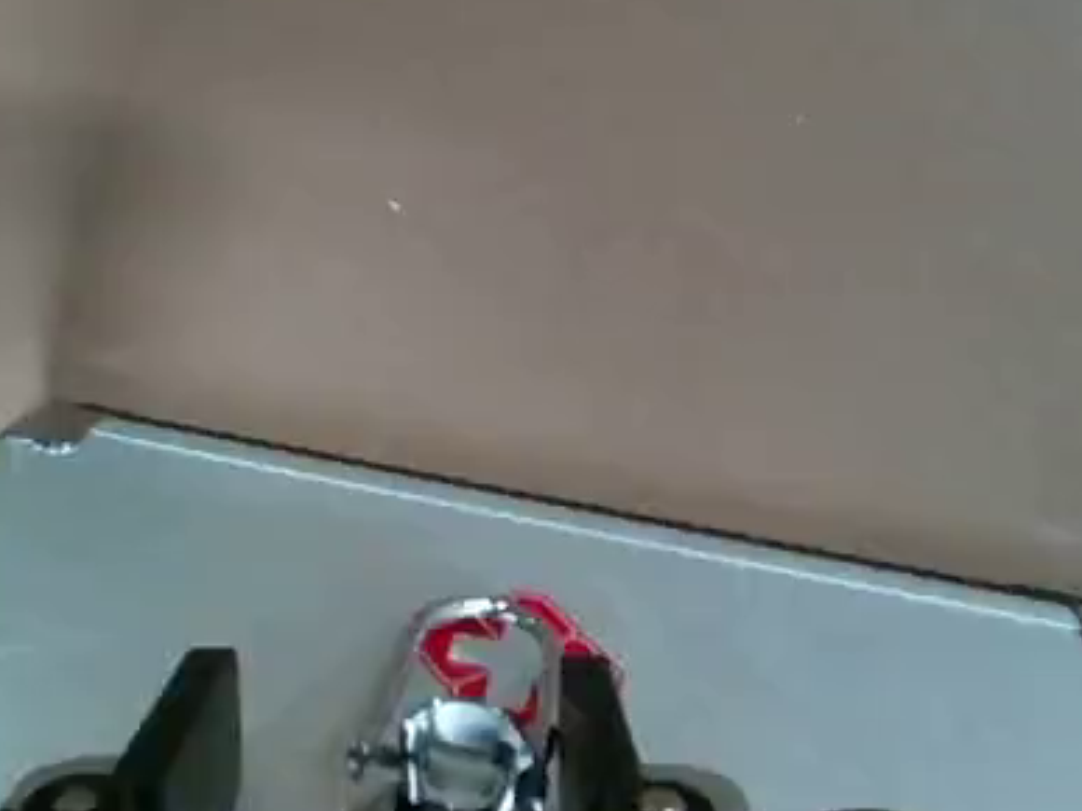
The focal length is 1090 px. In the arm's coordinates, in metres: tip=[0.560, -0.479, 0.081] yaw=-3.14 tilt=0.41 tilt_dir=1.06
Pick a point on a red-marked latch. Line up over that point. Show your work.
Red-marked latch: at (459, 742)
Where the gripper would land: (400, 705)
Gap right in the image ≈ 0.009 m
Gap up in the image ≈ -0.004 m
Image right, in the arm's axes = (cos(yaw), sin(yaw)) = (cos(-3.14), sin(-3.14)) = (-1.000, -0.002)
Image up, in the arm's axes = (-sin(yaw), cos(yaw)) = (0.002, -1.000)
Move = gap right × image right + gap up × image up = 0.009 × (-1.000, -0.002) + (-0.004) × (0.002, -1.000) = (-0.009, 0.004) m
Target = tip + move = (0.560, -0.479) + (-0.009, 0.004) = (0.551, -0.475) m
Distance to move = √((-0.009)² + 0.004²) = 0.010 m
Lined up to begin with (within 0.02 m)? 0.010 < 0.02, so yes
